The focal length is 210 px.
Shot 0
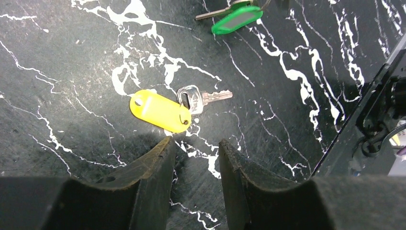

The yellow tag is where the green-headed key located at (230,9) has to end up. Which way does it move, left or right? left
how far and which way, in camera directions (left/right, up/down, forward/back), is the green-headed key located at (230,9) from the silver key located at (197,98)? right by 2.6 cm, up by 7.1 cm, back by 1.0 cm
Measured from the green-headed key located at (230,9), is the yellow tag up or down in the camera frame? down
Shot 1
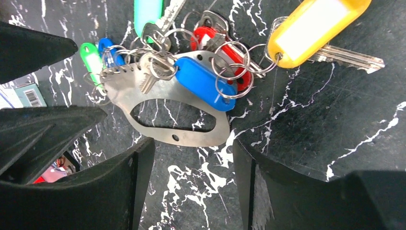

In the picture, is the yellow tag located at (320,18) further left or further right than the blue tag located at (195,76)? right
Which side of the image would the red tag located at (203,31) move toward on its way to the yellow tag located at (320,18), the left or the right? right
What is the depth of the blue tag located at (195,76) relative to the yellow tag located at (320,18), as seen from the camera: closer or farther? farther
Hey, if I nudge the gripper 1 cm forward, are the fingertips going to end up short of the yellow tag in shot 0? yes
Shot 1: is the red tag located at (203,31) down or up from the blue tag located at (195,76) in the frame up
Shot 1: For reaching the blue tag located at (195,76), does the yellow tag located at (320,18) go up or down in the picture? down
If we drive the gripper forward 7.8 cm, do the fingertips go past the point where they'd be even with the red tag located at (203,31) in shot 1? yes
